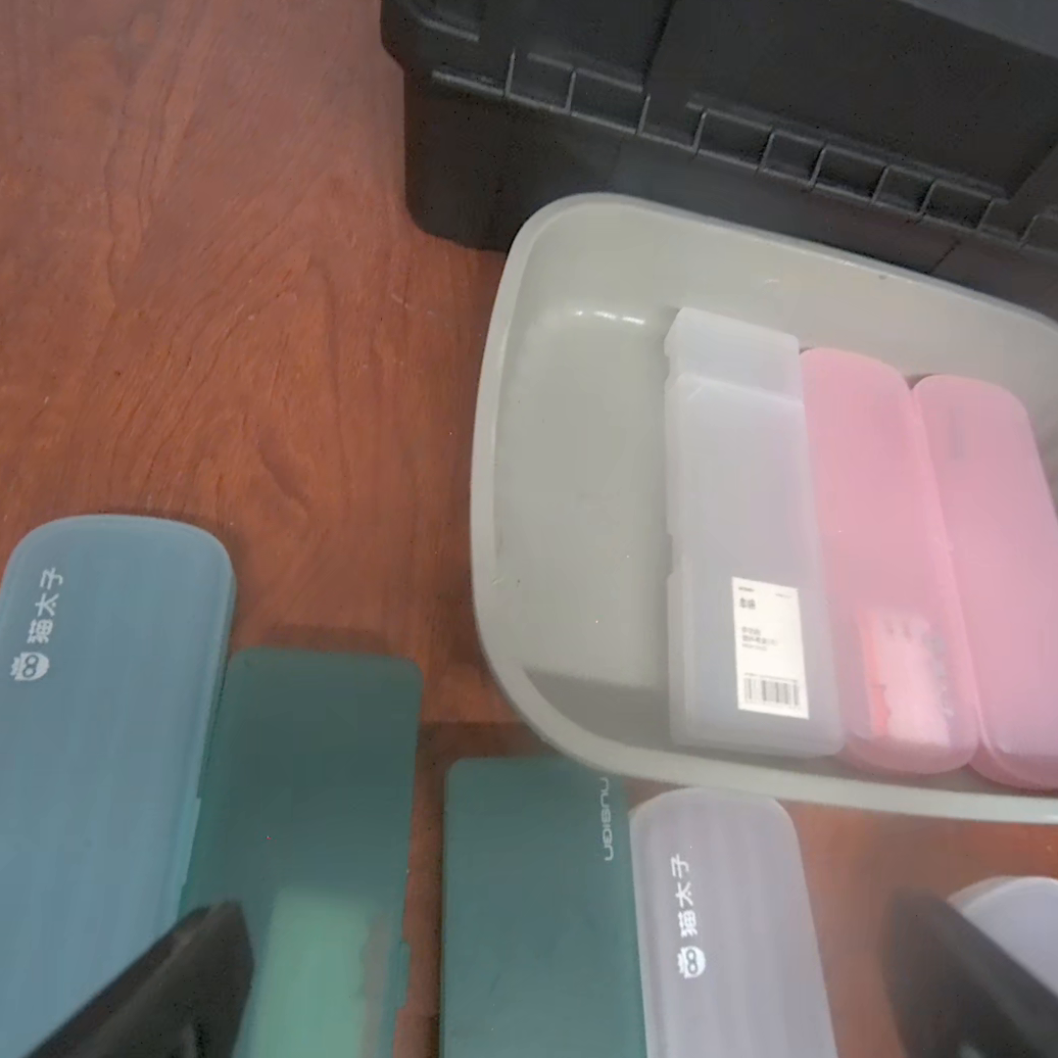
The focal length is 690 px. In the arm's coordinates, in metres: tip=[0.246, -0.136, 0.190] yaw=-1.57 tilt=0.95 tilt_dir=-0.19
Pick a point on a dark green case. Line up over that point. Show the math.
Dark green case: pixel (542, 1050)
Spot straight below the gripper: (449, 908)
Gap right in the picture ≈ 0.033 m
Gap up in the picture ≈ -0.039 m
Picture right, in the arm's axes = (cos(yaw), sin(yaw)) = (cos(-1.57), sin(-1.57)) = (0.001, -1.000)
Picture up, in the arm's axes = (-sin(yaw), cos(yaw)) = (1.000, 0.001)
Move = gap right × picture right + gap up × picture up = 0.033 × (0.001, -1.000) + (-0.039) × (1.000, 0.001) = (-0.039, -0.033) m
New position = tip + move = (0.246, -0.136) + (-0.039, -0.033) = (0.207, -0.169) m
Distance to move = √((-0.039)² + (-0.033)²) = 0.051 m
Lined up before the move (within 0.02 m)? 0.051 ≥ 0.02, so no
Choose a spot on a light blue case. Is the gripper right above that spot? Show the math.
Light blue case: pixel (59, 825)
Spot straight below the gripper: (449, 908)
Gap right in the picture ≈ -0.125 m
Gap up in the picture ≈ 0.022 m
Picture right, in the arm's axes = (cos(yaw), sin(yaw)) = (cos(-1.57), sin(-1.57)) = (0.001, -1.000)
Picture up, in the arm's axes = (-sin(yaw), cos(yaw)) = (1.000, 0.001)
Move = gap right × picture right + gap up × picture up = -0.125 × (0.001, -1.000) + 0.022 × (1.000, 0.001) = (0.022, 0.125) m
New position = tip + move = (0.246, -0.136) + (0.022, 0.125) = (0.268, -0.011) m
Distance to move = √(0.022² + 0.125²) = 0.127 m
Lined up (within 0.02 m)? 0.127 ≥ 0.02, so no
